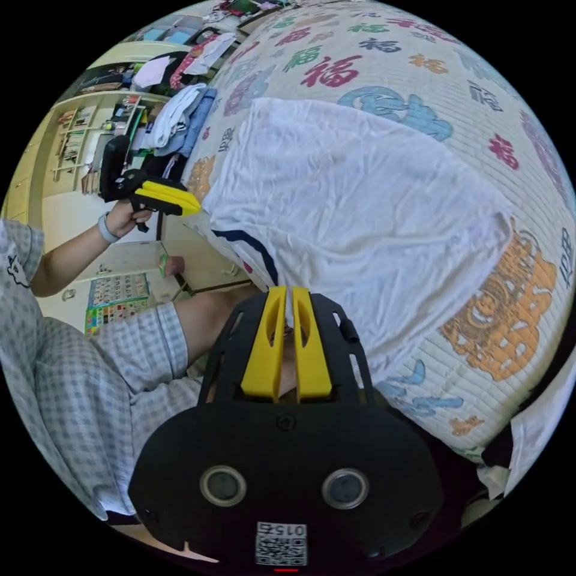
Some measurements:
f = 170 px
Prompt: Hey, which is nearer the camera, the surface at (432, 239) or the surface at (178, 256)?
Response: surface at (432, 239)

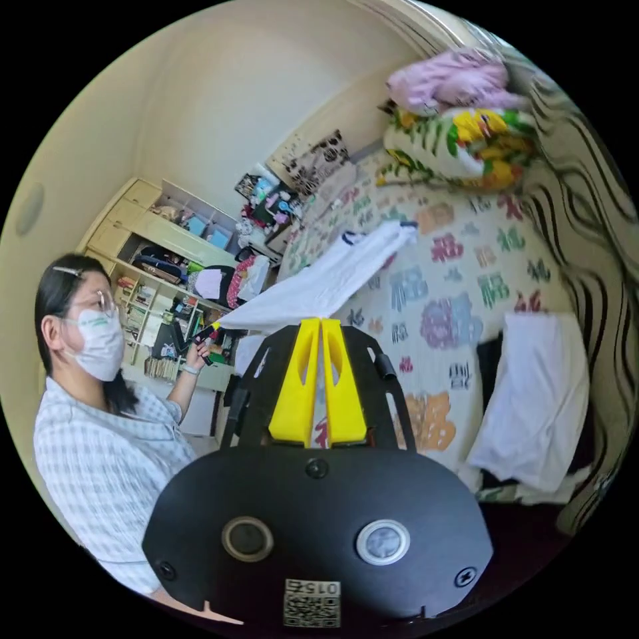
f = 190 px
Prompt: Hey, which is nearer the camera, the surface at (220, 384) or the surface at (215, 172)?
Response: surface at (215, 172)

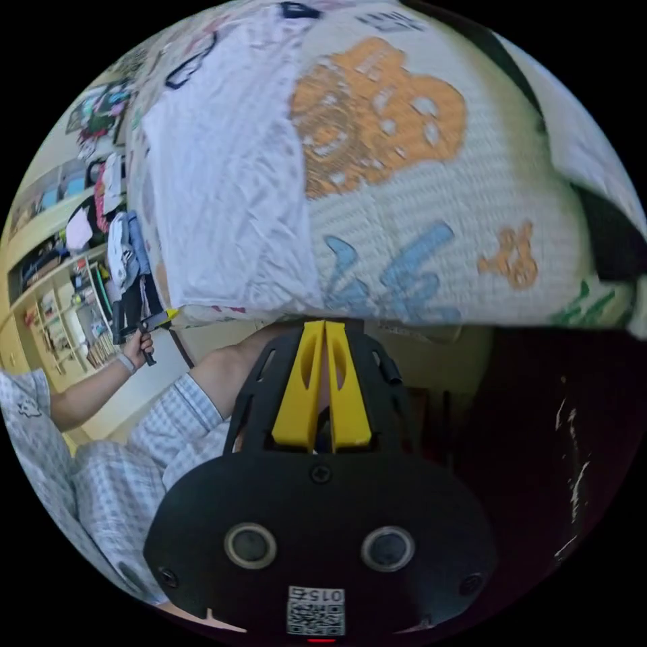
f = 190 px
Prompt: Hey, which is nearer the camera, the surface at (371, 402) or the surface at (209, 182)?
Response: surface at (371, 402)

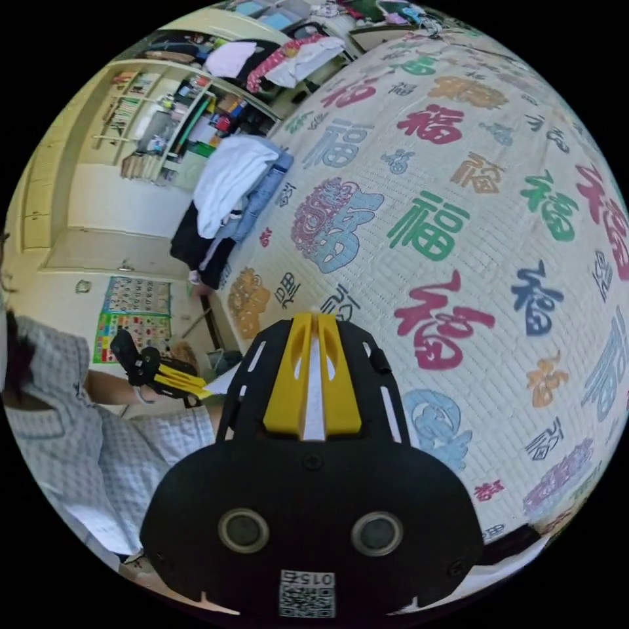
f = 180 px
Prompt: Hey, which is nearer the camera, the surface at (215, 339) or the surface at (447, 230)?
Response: surface at (447, 230)

